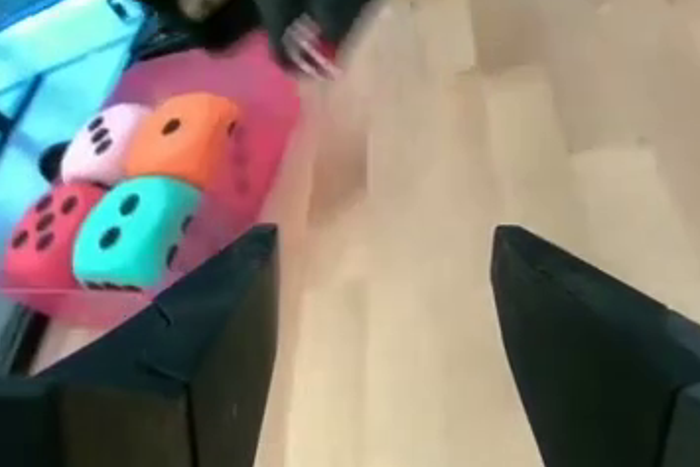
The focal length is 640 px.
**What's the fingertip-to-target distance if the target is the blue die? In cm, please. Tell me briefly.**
Estimated at 34.6cm.

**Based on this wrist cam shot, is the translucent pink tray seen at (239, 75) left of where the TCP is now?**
Yes

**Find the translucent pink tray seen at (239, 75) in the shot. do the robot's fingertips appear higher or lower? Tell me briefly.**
The robot's fingertips are lower in the shot.

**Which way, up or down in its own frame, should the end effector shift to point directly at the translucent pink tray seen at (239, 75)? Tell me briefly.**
It's down in the gripper's frame.

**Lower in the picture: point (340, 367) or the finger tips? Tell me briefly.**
Point (340, 367) is lower in the picture.

